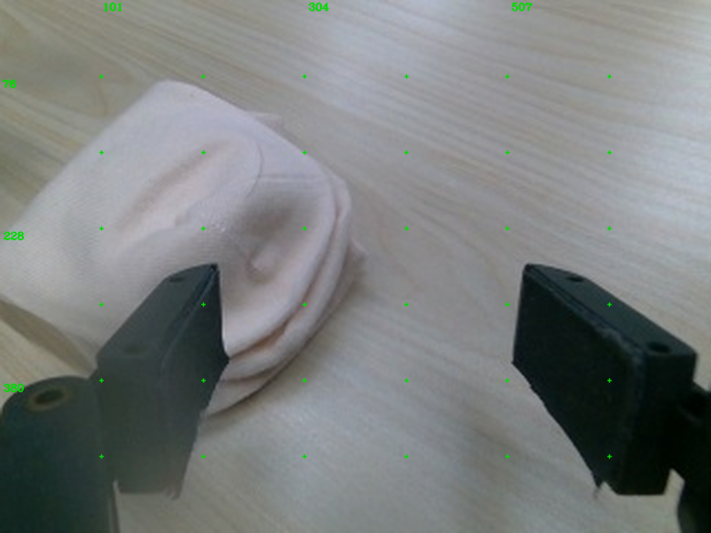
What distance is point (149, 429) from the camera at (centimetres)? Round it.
6 cm

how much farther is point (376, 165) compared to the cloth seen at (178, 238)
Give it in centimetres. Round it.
6 cm

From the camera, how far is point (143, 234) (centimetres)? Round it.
11 cm

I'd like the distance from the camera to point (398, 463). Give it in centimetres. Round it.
12 cm

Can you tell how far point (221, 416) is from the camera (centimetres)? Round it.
12 cm

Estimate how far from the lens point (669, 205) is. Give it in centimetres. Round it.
16 cm

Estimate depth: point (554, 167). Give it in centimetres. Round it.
17 cm

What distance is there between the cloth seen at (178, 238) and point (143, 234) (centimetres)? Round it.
1 cm

